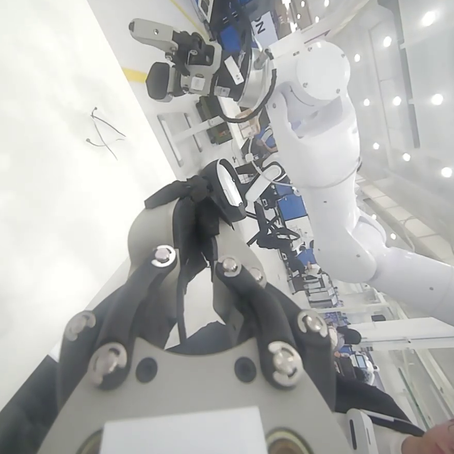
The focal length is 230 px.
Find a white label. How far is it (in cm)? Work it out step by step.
Pixel: (220, 445)
Opposite edges: (101, 443), (265, 443)
Span in pixels = 265 − 101 = 164 px
Actual span ≈ 3.3 cm
Distance = focal length × actual span ÷ span in pixels = 230 × 3.3 ÷ 164 = 4.6 cm
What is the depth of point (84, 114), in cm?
37.9
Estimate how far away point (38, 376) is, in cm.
22.1
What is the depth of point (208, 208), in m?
0.137
